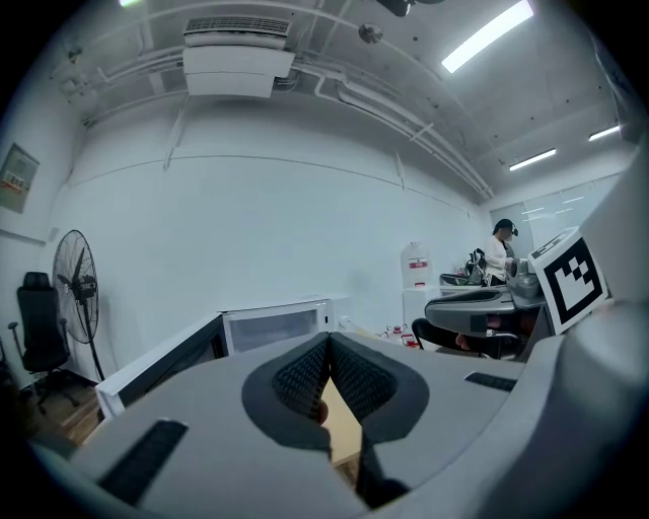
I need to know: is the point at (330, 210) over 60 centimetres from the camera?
Yes
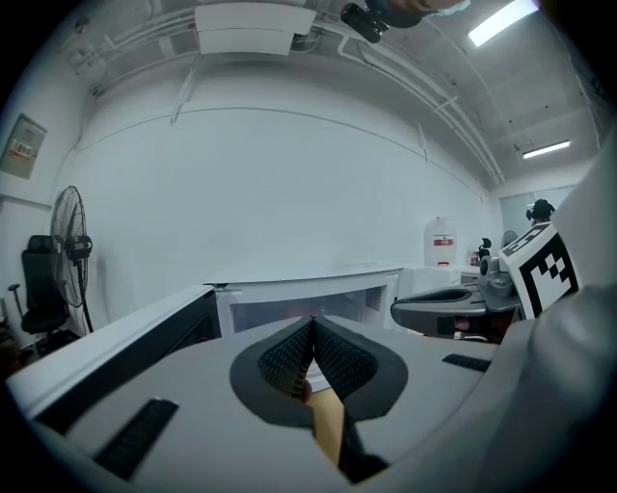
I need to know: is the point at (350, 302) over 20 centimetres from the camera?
Yes
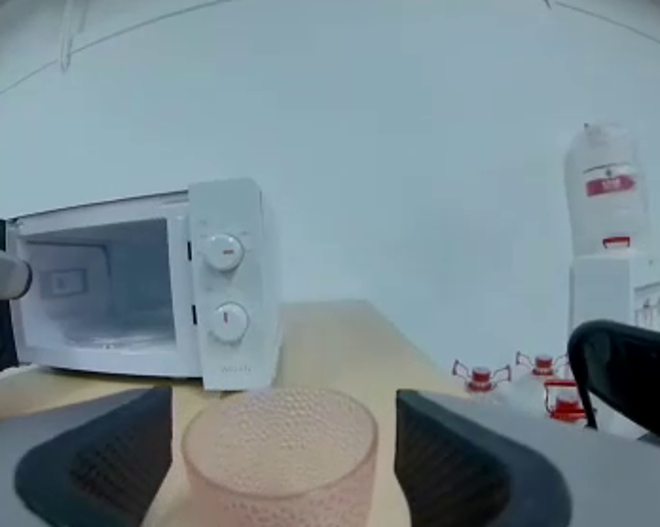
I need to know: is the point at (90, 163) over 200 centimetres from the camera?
No
